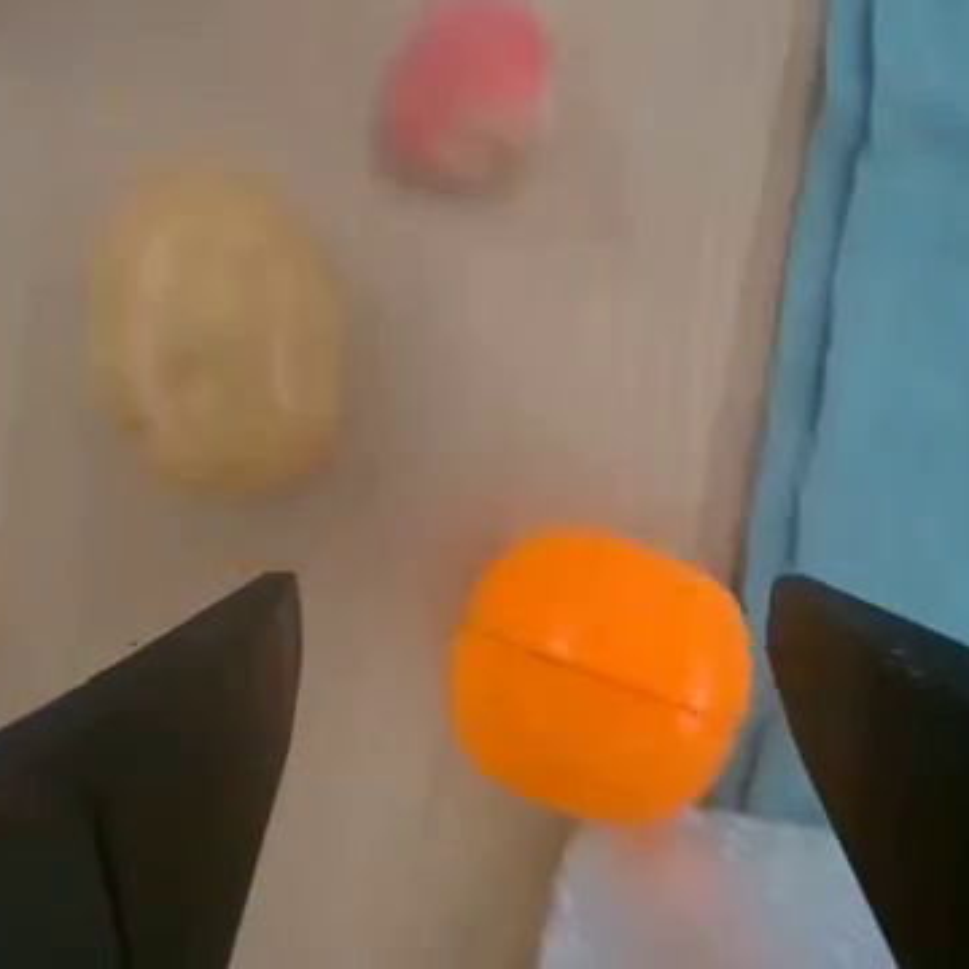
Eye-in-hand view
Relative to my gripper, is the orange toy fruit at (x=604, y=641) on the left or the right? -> right
